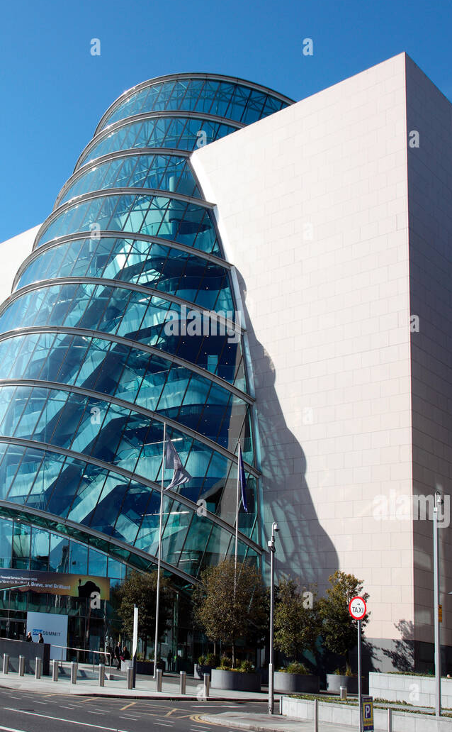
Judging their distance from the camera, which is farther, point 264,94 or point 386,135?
point 264,94

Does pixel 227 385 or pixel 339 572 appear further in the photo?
pixel 227 385

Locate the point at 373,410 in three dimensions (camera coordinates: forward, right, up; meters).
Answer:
(42.32, 6.99, -2.11)

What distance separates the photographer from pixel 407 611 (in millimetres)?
38923

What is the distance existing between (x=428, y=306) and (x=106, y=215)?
72.0ft

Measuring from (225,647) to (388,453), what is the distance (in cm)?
1333

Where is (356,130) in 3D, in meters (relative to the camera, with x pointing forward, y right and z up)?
(46.99, 6.89, 12.50)

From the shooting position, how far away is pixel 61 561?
43.5 metres

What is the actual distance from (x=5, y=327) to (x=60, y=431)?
12950 mm

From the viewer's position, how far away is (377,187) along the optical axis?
44.9m

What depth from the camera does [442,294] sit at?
45.5 meters

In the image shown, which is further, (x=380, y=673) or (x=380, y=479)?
(x=380, y=479)

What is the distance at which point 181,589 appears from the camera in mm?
44661

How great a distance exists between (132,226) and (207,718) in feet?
114

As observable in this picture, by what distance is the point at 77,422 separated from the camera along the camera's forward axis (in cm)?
4631

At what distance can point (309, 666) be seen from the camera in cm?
4273

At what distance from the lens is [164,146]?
59302 mm

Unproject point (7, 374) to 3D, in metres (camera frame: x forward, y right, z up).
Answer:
(51.25, -12.75, -0.52)

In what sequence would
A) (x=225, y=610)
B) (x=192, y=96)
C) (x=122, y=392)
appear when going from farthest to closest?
(x=192, y=96) > (x=122, y=392) > (x=225, y=610)

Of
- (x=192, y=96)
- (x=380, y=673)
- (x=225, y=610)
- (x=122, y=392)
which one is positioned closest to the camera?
(x=380, y=673)

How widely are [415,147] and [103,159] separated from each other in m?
24.0

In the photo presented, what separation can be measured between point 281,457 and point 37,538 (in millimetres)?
13237

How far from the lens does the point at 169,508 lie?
44856 millimetres
